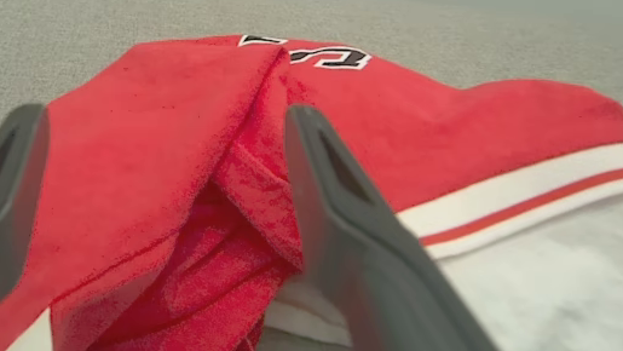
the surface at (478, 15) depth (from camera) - 48 centimeters
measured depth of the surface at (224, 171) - 18 centimeters
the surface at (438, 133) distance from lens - 22 centimeters
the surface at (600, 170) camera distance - 21 centimeters
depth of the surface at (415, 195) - 19 centimeters
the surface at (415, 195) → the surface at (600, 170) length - 6 centimeters
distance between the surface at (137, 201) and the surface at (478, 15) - 39 centimeters
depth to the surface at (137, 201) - 16 centimeters
